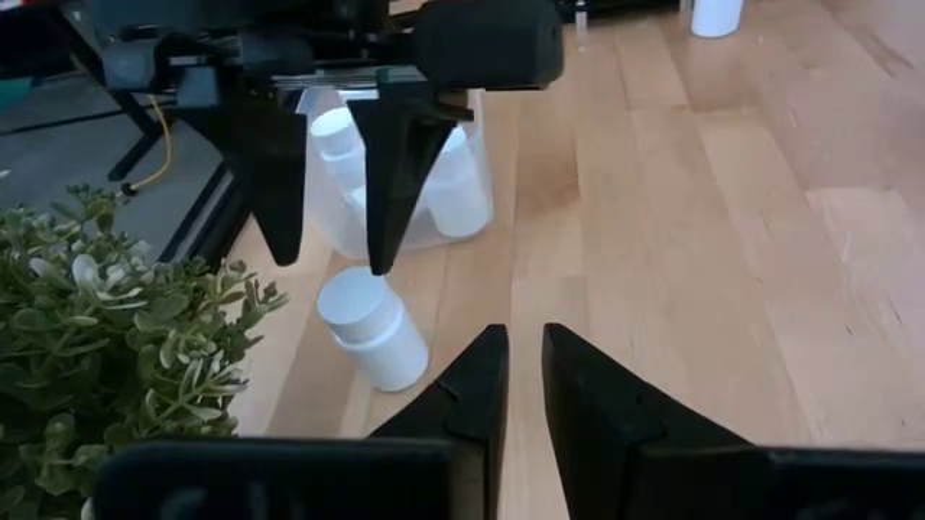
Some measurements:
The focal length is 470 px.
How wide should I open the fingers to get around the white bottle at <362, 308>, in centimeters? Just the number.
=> 3.6
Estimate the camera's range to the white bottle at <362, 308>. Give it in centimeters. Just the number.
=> 22.6
